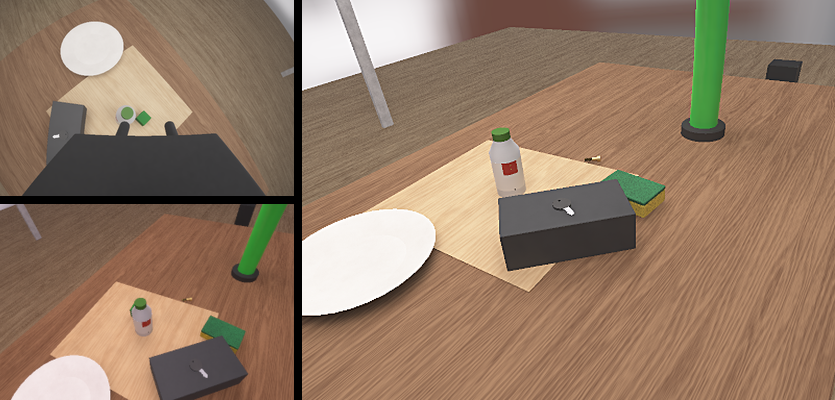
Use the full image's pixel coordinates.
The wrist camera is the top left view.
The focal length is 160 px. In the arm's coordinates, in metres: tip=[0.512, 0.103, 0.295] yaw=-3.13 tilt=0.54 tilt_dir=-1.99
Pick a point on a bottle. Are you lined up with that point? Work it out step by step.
Bottle: at (125, 114)
Going straight down, the gripper lands at: (122, 132)
Error right in the picture ≈ 0.000 m
Error up in the picture ≈ 0.041 m
Picture right, in the arm's axes = (cos(yaw), sin(yaw)) = (cos(-3.13), sin(-3.13)) = (-1.000, -0.012)
Picture up, in the arm's axes = (-sin(yaw), cos(yaw)) = (0.012, -1.000)
Move = error right × picture right + error up × picture up = 0.000 × (-1.000, -0.012) + 0.041 × (0.012, -1.000) = (0.000, -0.041) m
Goal = tip + move = (0.512, 0.103) + (0.000, -0.041) = (0.512, 0.062) m
Length of the move = √(0.000² + (-0.041)²) = 0.041 m
Lined up (within 0.02 m)? 0.041 ≥ 0.02, so no
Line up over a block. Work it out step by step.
Block: at (143, 118)
Going straight down, the gripper lands at: (122, 132)
Error right in the picture ≈ 0.061 m
Error up in the picture ≈ 0.042 m
Picture right, in the arm's axes = (cos(yaw), sin(yaw)) = (cos(-3.13), sin(-3.13)) = (-1.000, -0.012)
Picture up, in the arm's axes = (-sin(yaw), cos(yaw)) = (0.012, -1.000)
Move = error right × picture right + error up × picture up = 0.061 × (-1.000, -0.012) + 0.042 × (0.012, -1.000) = (-0.060, -0.043) m
Goal = tip + move = (0.512, 0.103) + (-0.060, -0.043) = (0.452, 0.060) m
Length of the move = √((-0.060)² + (-0.043)²) = 0.074 m
Lined up already (within 0.02 m)? 0.074 ≥ 0.02, so no
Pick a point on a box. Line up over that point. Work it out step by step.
Box: at (65, 121)
Going straight down, the gripper lands at: (122, 132)
Error right in the picture ≈ -0.162 m
Error up in the picture ≈ 0.021 m
Picture right, in the arm's axes = (cos(yaw), sin(yaw)) = (cos(-3.13), sin(-3.13)) = (-1.000, -0.012)
Picture up, in the arm's axes = (-sin(yaw), cos(yaw)) = (0.012, -1.000)
Move = error right × picture right + error up × picture up = -0.162 × (-1.000, -0.012) + 0.021 × (0.012, -1.000) = (0.162, -0.019) m
Goal = tip + move = (0.512, 0.103) + (0.162, -0.019) = (0.674, 0.084) m
Length of the move = √(0.162² + (-0.019)²) = 0.163 m
Lined up already (within 0.02 m)? 0.163 ≥ 0.02, so no
